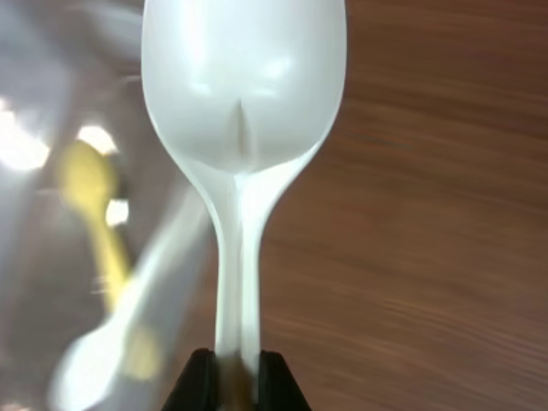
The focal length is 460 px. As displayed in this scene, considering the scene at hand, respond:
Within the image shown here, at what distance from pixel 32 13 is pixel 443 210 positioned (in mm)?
253

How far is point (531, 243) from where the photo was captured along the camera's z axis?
0.270 metres

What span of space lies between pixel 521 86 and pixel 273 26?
0.693ft

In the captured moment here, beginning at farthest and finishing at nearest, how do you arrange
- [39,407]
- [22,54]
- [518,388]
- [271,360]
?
1. [22,54]
2. [39,407]
3. [518,388]
4. [271,360]

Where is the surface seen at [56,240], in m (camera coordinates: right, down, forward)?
(-0.146, 0.024, 0.300)

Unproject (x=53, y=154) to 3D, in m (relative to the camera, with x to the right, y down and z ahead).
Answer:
(-0.153, -0.035, 0.308)

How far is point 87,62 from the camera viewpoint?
31.0 cm

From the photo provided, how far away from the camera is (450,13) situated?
29.5 cm

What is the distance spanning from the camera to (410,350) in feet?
0.877

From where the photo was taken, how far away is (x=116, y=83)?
311 mm

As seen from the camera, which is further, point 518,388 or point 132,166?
point 132,166

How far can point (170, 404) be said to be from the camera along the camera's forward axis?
2.69 inches

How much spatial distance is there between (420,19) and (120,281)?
250 millimetres

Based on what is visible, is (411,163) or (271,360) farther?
(411,163)

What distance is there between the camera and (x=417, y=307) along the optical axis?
27.1 cm

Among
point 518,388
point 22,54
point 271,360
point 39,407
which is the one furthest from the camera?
point 22,54

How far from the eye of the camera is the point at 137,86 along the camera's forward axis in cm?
30.9

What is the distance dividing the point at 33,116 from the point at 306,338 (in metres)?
0.239

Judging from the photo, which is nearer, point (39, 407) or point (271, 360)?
point (271, 360)

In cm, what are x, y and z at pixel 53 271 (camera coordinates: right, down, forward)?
(-14.6, 4.4, 29.6)

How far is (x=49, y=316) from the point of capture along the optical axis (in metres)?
0.292

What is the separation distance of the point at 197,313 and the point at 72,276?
0.089 m

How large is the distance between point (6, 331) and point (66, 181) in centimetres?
10.7
